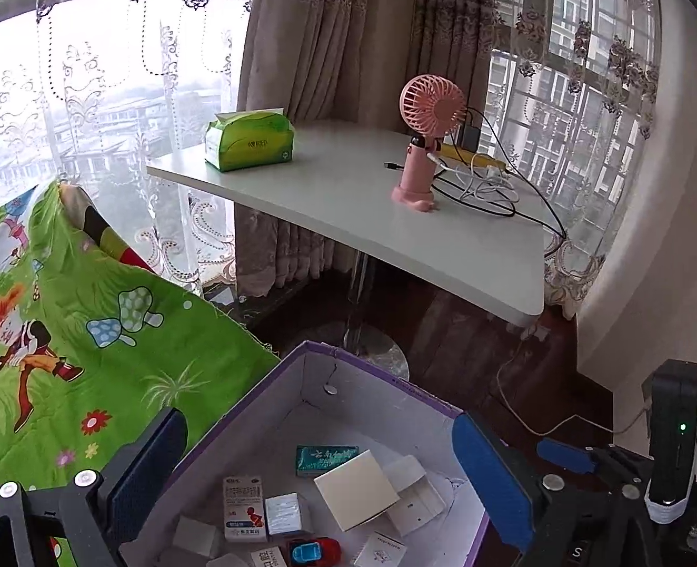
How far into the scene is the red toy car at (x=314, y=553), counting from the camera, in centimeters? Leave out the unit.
22.1
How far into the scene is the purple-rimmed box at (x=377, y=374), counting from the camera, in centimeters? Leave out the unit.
32.1
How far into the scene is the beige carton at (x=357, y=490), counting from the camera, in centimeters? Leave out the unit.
24.7
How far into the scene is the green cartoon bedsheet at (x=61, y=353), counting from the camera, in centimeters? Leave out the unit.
27.1
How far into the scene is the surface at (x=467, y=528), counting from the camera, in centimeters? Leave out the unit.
22.9
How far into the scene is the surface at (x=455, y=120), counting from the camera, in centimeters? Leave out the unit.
37.8
